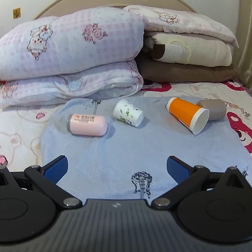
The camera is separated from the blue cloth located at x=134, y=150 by 433 mm.
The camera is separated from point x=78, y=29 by 447 mm.
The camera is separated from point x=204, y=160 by 400 mm.
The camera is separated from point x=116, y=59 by 562 mm.
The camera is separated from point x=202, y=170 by 91 mm.
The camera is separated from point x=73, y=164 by 388 mm.
